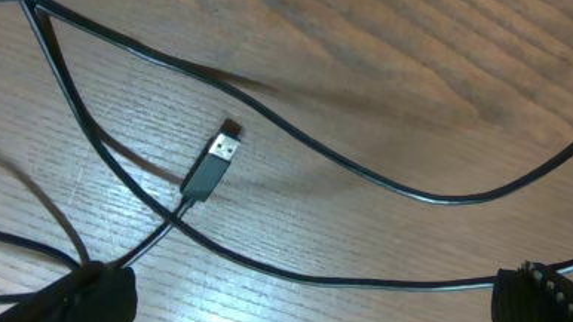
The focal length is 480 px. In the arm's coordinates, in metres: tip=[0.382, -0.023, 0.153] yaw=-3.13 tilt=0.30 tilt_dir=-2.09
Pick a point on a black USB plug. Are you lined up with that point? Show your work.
Black USB plug: at (213, 163)
Going straight down, the gripper lands at: (267, 125)
Offset right in the image ≈ -0.028 m
Offset up in the image ≈ -0.017 m
Image right, in the arm's axes = (cos(yaw), sin(yaw)) = (cos(-3.13), sin(-3.13)) = (-1.000, -0.012)
Image up, in the arm's axes = (-sin(yaw), cos(yaw)) = (0.012, -1.000)
Move = offset right * image right + offset up * image up = -0.028 * (-1.000, -0.012) + (-0.017) * (0.012, -1.000) = (0.028, 0.017) m
Goal = tip + move = (0.382, -0.023) + (0.028, 0.017) = (0.410, -0.006) m
Distance to move = sqrt(0.028^2 + 0.017^2) = 0.033 m
Lined up (within 0.02 m)? 0.033 >= 0.02, so no
